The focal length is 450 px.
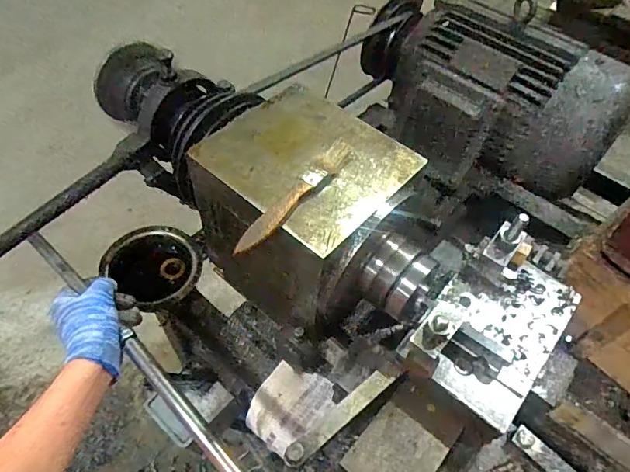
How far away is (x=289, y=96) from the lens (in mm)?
470

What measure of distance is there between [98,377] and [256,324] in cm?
23.5

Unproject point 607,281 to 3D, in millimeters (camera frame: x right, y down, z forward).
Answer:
(353, 55, 539)

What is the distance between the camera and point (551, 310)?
0.45m

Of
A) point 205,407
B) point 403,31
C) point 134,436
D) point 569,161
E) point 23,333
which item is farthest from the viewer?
point 23,333

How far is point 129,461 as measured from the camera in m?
1.18

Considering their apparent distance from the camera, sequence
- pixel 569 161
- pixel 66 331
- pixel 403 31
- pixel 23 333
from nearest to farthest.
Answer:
pixel 66 331 → pixel 569 161 → pixel 403 31 → pixel 23 333

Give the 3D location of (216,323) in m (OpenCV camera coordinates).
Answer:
(-0.144, 0.127, 0.653)

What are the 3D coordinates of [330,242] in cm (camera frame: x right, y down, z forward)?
(1.2, 0.5, 36.6)

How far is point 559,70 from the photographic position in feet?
1.84

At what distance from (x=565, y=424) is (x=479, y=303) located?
16.5cm

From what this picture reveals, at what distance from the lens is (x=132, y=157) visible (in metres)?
0.53

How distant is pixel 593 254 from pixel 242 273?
0.43m

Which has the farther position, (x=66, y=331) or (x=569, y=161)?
(x=569, y=161)

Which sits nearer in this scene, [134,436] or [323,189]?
[323,189]

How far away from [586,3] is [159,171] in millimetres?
1108

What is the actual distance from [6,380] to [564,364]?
151.3 centimetres

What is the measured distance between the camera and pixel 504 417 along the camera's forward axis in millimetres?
386

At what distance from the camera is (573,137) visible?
0.55 meters

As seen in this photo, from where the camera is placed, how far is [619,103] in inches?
20.99

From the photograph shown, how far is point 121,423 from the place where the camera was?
122.5 centimetres

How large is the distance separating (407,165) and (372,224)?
0.257 feet

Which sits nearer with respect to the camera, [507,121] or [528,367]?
[528,367]
